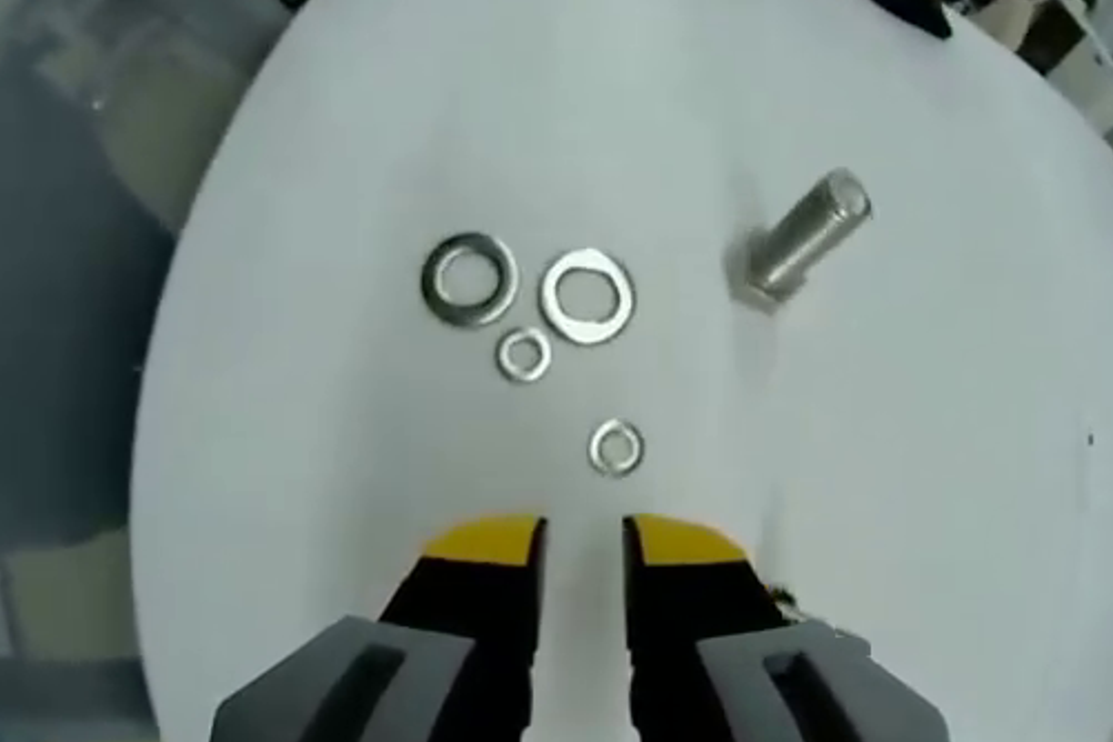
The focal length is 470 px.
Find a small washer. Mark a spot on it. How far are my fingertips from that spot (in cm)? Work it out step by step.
Where the fingertips would meet: pixel (580, 524), depth ≈ 12.5 cm
Small washer: pixel (529, 334), depth ≈ 16.3 cm
Forward = object depth - fingertip depth = 16.3 - 12.5 = 3.8 cm
Right of the fingertips ≈ -1.7 cm
Down from the fingertips ≈ -5.3 cm
Total distance = sqrt(forward^2 + right^2 + down^2) = sqrt(3.8^2 + (-1.7)^2 + (-5.3)^2) = 6.7 cm
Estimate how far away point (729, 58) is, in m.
0.218
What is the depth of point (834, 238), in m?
0.127
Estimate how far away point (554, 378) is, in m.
0.159
